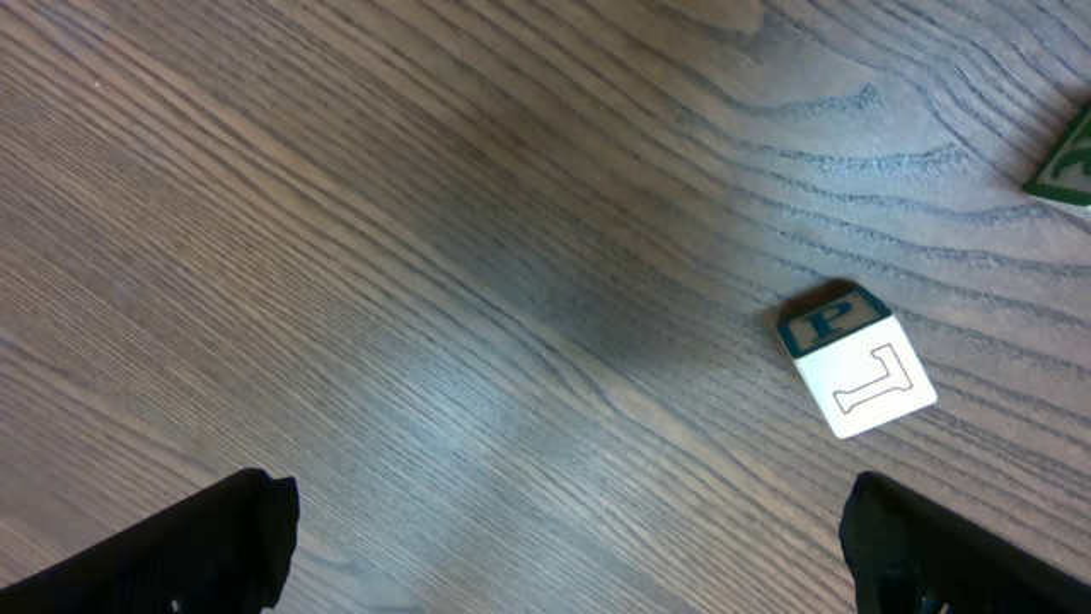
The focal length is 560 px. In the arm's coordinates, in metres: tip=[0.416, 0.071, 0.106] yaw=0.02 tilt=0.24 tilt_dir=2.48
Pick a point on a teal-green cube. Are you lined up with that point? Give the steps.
Teal-green cube: pixel (1059, 185)
Spot straight below the gripper: (601, 310)
Error right in the picture ≈ 0.122 m
Error up in the picture ≈ 0.050 m
Picture right, in the arm's axes = (cos(yaw), sin(yaw)) = (cos(0.02), sin(0.02)) = (1.000, 0.020)
Picture up, in the arm's axes = (-sin(yaw), cos(yaw)) = (-0.020, 1.000)
Move = error right · picture right + error up · picture up = 0.122 · (1.000, 0.020) + 0.050 · (-0.020, 1.000) = (0.121, 0.052) m
Goal = tip + move = (0.416, 0.071) + (0.121, 0.052) = (0.537, 0.123) m
Length of the move = √(0.121² + 0.052²) = 0.132 m
Lined up (within 0.02 m)? 0.132 ≥ 0.02, so no
